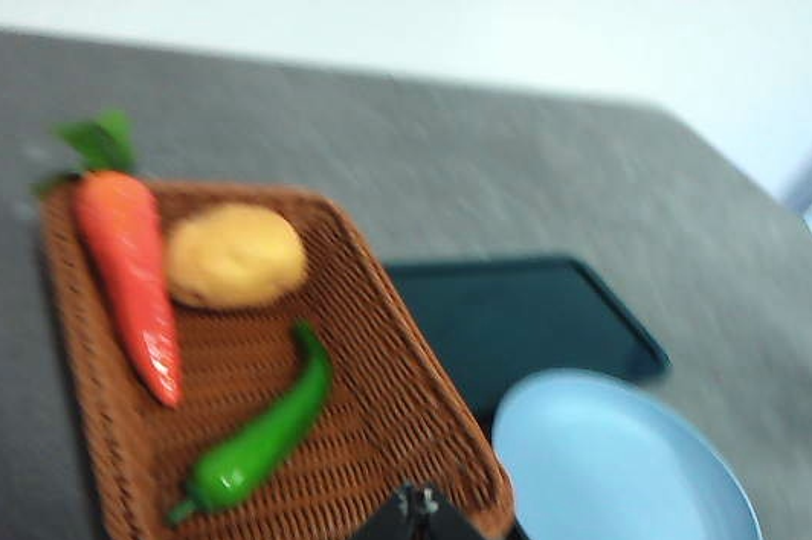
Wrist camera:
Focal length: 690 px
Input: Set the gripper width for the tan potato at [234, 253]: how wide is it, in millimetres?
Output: Around 84 millimetres
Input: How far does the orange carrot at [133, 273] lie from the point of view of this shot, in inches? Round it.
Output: Around 15 inches
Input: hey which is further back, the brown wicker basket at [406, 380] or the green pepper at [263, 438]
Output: The brown wicker basket
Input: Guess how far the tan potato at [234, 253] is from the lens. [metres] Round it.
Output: Around 0.42 metres
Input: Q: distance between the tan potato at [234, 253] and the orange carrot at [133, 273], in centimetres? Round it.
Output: Around 6 centimetres
